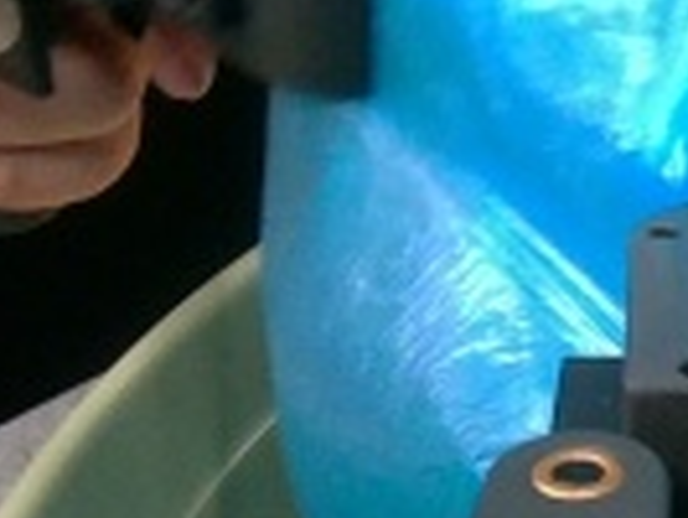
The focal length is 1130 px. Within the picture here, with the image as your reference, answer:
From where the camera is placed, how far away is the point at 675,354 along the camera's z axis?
7.8cm

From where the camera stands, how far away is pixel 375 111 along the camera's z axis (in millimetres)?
167

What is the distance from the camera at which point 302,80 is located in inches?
6.70

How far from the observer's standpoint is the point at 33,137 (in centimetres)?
24.4

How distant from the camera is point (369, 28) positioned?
6.55 inches

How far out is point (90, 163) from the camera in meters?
0.254

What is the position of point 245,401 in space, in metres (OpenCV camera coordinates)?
(-0.019, 0.030, 0.249)

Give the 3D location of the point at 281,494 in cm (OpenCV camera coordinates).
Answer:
(-1.2, 5.0, 25.1)

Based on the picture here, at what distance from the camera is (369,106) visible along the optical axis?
16.9 centimetres

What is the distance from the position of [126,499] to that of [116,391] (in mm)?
21

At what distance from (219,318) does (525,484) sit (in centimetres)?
18.1

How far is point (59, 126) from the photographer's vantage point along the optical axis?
241mm

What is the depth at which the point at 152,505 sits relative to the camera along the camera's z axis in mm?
237

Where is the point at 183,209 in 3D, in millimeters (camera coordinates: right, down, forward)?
(-159, -52, 1265)
